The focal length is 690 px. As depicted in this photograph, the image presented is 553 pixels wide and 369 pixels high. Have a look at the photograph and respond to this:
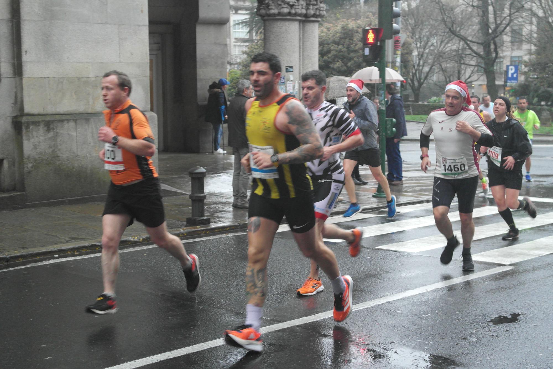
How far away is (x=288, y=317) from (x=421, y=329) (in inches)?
40.9

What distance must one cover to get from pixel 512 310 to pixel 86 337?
3.38m

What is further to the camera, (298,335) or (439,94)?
(439,94)

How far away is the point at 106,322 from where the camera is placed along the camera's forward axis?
5348 mm

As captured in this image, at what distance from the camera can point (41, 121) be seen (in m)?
10.9

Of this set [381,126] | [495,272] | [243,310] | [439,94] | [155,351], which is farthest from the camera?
[439,94]

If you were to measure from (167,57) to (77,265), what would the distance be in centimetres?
1282

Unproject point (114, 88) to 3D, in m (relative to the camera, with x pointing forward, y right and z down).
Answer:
(5.54, -1.31, -0.77)

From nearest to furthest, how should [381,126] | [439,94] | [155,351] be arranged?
[155,351] < [381,126] < [439,94]

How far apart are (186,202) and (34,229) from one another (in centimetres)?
295

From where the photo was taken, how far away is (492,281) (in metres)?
6.60

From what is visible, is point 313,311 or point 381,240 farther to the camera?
point 381,240

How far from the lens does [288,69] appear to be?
17.5 metres

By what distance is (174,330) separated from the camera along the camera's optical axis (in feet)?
16.8

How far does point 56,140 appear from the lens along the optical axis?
11070 mm

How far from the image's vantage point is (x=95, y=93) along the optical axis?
38.2 feet

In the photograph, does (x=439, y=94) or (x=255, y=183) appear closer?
(x=255, y=183)

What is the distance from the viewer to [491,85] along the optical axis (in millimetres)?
51125

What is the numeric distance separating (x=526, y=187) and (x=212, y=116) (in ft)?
26.3

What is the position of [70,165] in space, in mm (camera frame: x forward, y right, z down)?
(11227, -3372, -308)

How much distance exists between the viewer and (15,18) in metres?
10.8

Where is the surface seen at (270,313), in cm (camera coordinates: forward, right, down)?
(555, -5, 105)

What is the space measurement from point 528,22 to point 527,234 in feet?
146
